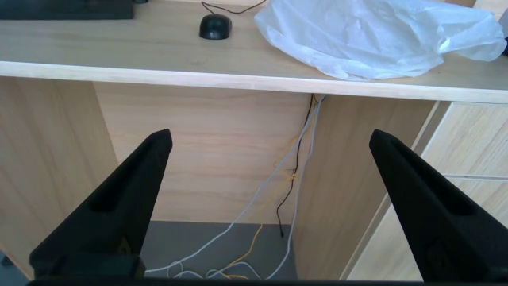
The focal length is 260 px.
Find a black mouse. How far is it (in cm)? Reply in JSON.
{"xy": [216, 23], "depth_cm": 43.4}
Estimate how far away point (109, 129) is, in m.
0.903
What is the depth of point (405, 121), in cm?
42.4
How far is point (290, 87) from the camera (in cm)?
31.0
